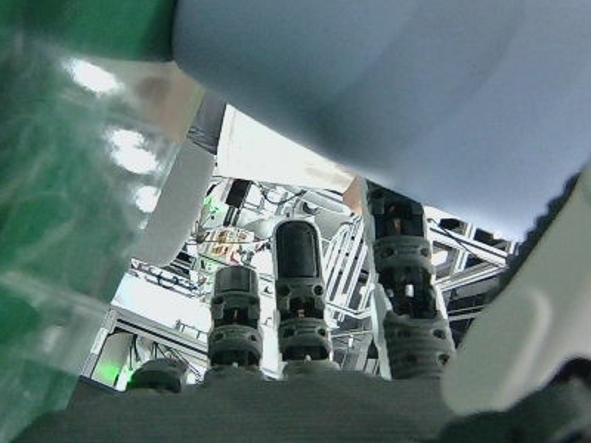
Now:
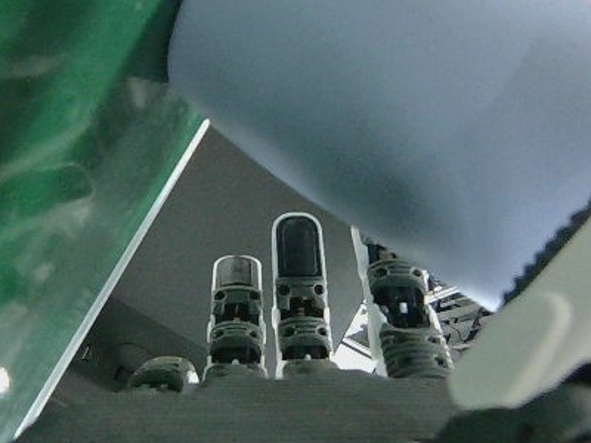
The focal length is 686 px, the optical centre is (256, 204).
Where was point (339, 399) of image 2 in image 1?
on the gripper
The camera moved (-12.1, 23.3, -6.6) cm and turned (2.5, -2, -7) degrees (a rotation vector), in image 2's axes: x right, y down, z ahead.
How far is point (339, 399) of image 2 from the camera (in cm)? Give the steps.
In image 1: it moves with the camera, so can't triangulate
Depth: about 8.9 cm
